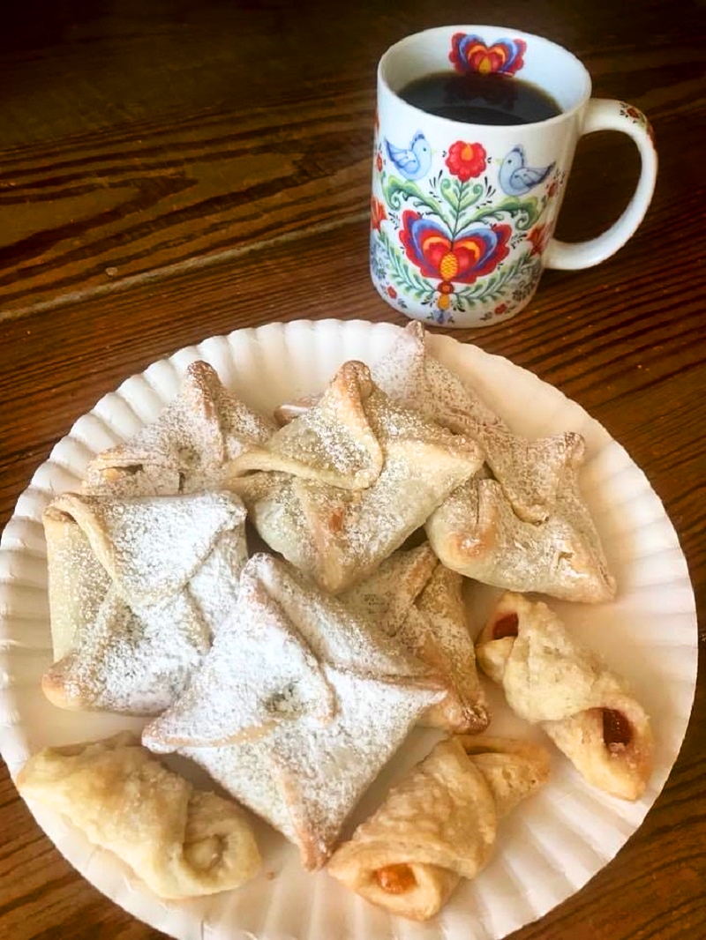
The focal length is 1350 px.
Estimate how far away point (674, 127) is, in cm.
70.7
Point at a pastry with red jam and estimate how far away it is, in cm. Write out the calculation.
Position in the image: (567, 696)
Endpoints: (494, 611), (645, 786)
Size in pixels = √((645 - 494)² + (786 - 611)²) = 231 px
True size ≈ 7.4 cm
Distance = focal length × true size / size in pixels = 1350 × 7.4 / 231 = 43.2 cm
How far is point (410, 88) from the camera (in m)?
0.533
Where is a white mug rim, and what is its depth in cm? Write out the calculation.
Position in the image: (469, 29)
Endpoints: (378, 67), (590, 85)
Size in pixels = √((590 - 378)² + (85 - 67)²) = 213 px
True size ≈ 8.1 cm
Distance = focal length × true size / size in pixels = 1350 × 8.1 / 213 = 51.3 cm
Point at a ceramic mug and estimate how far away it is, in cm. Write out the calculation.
Position in the image: (483, 179)
Endpoints: (429, 319), (539, 38)
Size in pixels = √((539 - 429)² + (319 - 38)²) = 302 px
True size ≈ 11.9 cm
Distance = focal length × true size / size in pixels = 1350 × 11.9 / 302 = 53.2 cm
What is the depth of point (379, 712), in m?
0.415
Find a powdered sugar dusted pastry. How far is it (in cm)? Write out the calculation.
Position in the image: (300, 707)
Endpoints: (304, 862), (311, 585)
Size in pixels = √((311 - 304)² + (862 - 585)²) = 277 px
True size ≈ 8.5 cm
Distance = focal length × true size / size in pixels = 1350 × 8.5 / 277 = 41.4 cm
